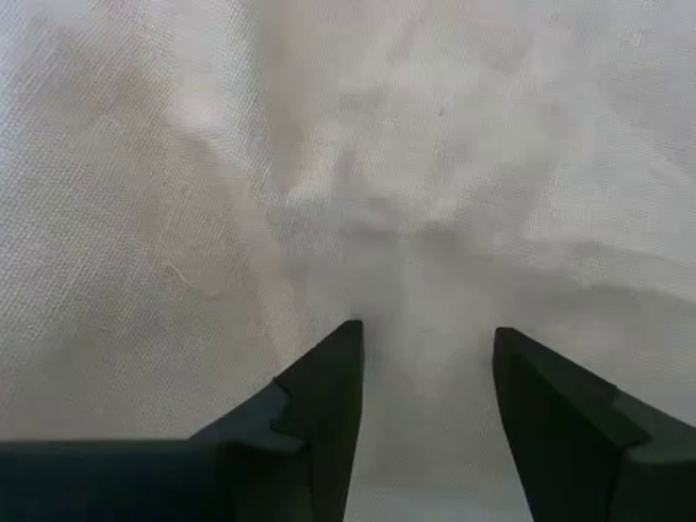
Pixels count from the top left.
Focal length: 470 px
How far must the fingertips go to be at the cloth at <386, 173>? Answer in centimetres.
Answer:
4.4
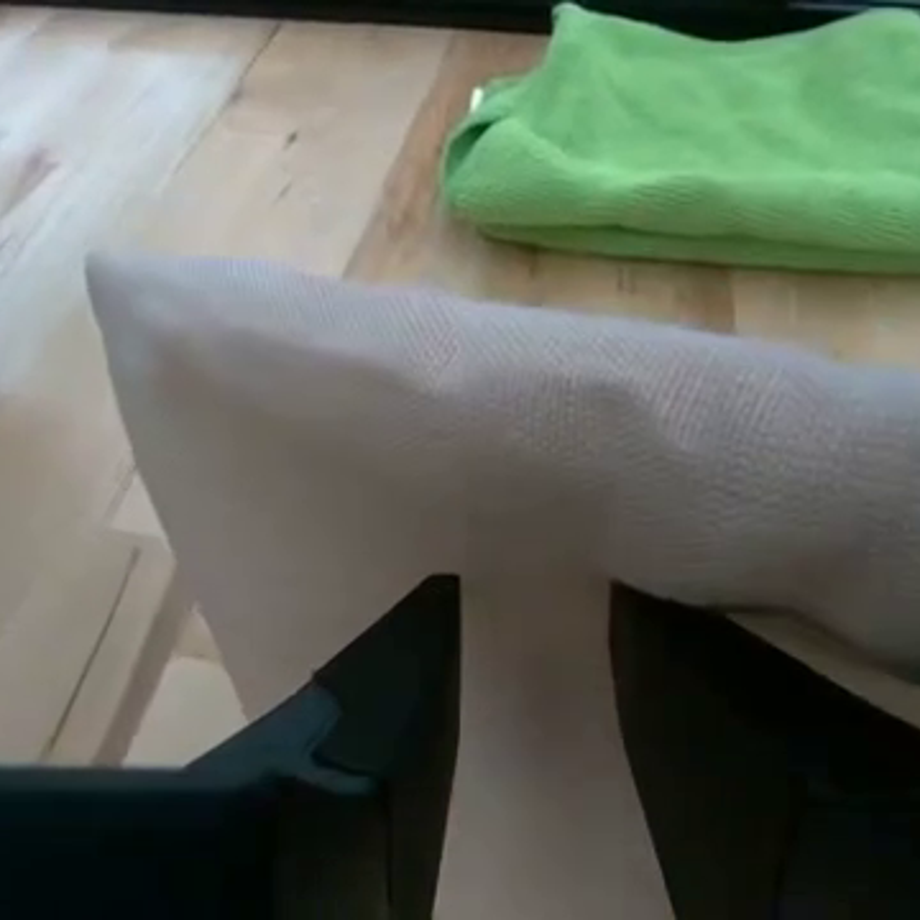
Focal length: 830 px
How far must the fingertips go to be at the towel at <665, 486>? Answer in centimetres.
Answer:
3.2
